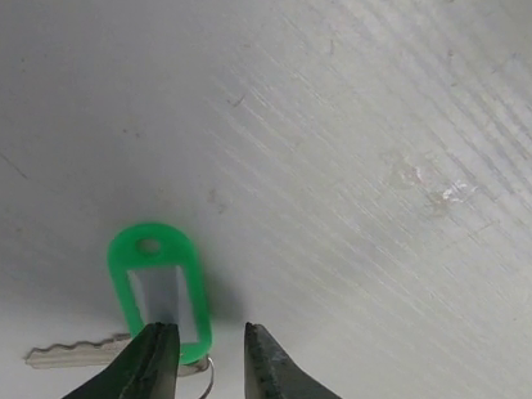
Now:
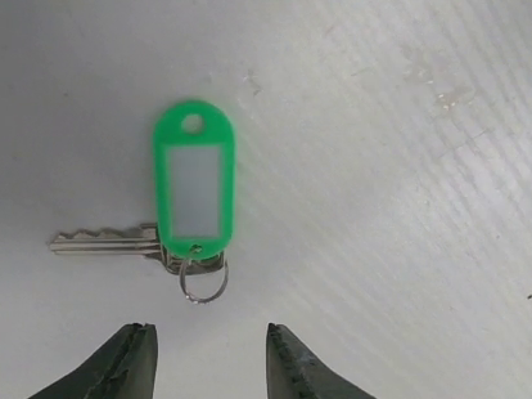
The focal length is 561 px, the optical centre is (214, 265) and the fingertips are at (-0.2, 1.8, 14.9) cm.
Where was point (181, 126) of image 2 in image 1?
[141, 249]
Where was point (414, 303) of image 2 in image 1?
[427, 380]
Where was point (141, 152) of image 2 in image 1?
[103, 273]
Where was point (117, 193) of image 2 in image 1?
[85, 310]
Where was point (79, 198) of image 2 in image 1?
[46, 319]
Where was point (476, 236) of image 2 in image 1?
[490, 318]
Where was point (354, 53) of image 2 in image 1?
[326, 163]
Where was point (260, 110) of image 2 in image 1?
[225, 225]
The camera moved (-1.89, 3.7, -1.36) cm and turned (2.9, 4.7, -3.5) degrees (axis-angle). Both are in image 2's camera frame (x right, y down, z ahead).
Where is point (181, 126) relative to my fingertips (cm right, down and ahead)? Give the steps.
In image 1: (141, 249)
Lens distortion: small
Corrected for the turn = (141, 249) rotated by (-2.9, -4.7, 3.5) degrees = (94, 271)
Parallax in y = 271 − 126 = 145 px
Pixels from centre = 271 − 265 = 6 px
Depth = (focal length × move down − pixels from centre × move ahead) / parallax = (561 × 3.7 − 6 × (-1.36)) / 145 = (2075.7 − (-8.16)) / 145 = 2083.86 / 145 = 14.4 cm
Right of the camera = (x − centre x) × depth / focal length = (181 − 214) × 14.4 / 561 = -0.8 cm
Down from the camera = (y − centre y) × depth / focal length = (126 − 265) × 14.4 / 561 = -3.6 cm
From the fingertips = (right, down, depth) − fingertips = (-0.8, -3.6, 14.4) − (-0.2, 1.8, 14.9) = (-0.6, -5.4, -0.5) cm
Would the fingertips close on that exact spot? no
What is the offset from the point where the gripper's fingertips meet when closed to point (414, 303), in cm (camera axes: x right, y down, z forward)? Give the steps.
In image 1: (427, 380)
Lens distortion: small
Corrected for the turn = (427, 380) rotated by (-2.9, -4.7, 3.5) degrees = (370, 418)
Parallax in y = 418 − 303 = 115 px
Pixels from centre = 418 − 265 = 153 px
Depth = (focal length × move down − pixels from centre × move ahead) / parallax = (561 × 3.7 − 153 × (-1.36)) / 115 = (2075.7 − (-208.08)) / 115 = 2283.78 / 115 = 19.9 cm
Right of the camera = (x − centre x) × depth / focal length = (414 − 214) × 19.9 / 561 = 7.1 cm
Down from the camera = (y − centre y) × depth / focal length = (303 − 265) × 19.9 / 561 = 1.3 cm
From the fingertips = (right, down, depth) − fingertips = (7.1, 1.3, 19.9) − (-0.2, 1.8, 14.9) = (7.3, -0.5, 5.0) cm
Would the fingertips close on that exact spot? no
